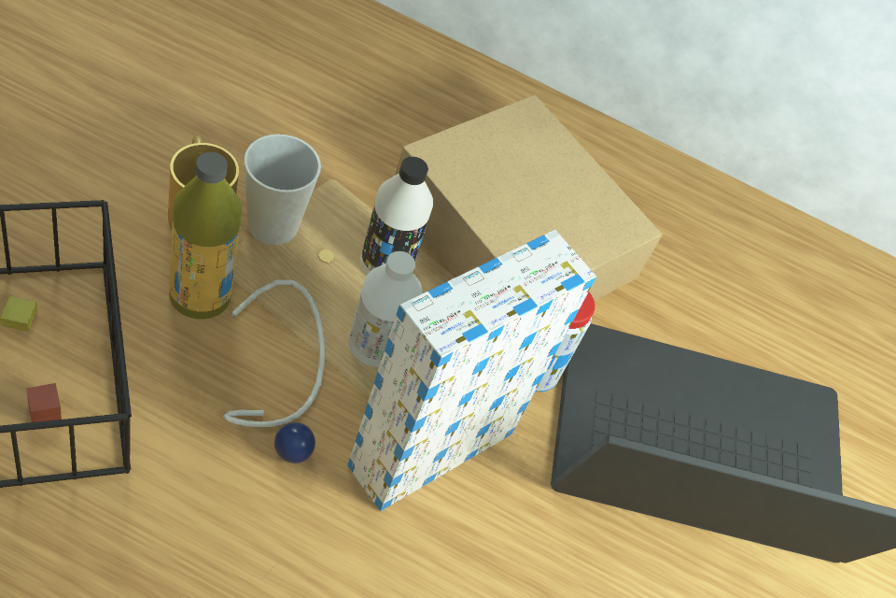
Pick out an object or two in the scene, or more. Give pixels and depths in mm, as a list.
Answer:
- box [528,195]: 1417 mm
- bottle [382,306]: 1251 mm

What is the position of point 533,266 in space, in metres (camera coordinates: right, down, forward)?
(0.078, -0.029, 1.078)

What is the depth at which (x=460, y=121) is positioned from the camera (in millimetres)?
1596

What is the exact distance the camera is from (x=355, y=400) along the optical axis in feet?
4.294

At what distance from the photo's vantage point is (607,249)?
54.93 inches

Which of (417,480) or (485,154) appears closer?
(417,480)

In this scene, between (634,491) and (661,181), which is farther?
(661,181)

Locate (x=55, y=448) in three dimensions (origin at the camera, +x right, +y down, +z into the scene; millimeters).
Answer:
(-397, 152, 1199)

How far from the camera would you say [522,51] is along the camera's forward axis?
1.652 m

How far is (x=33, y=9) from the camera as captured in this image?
1542 millimetres

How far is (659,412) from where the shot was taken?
137.3cm

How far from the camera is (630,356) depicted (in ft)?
4.635

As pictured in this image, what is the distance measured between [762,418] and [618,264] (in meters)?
0.248

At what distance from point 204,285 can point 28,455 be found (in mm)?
249

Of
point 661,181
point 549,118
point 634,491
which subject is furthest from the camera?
point 661,181

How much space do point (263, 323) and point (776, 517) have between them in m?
0.592

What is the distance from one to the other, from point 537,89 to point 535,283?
663mm

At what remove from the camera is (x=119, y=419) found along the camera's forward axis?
1.107 m
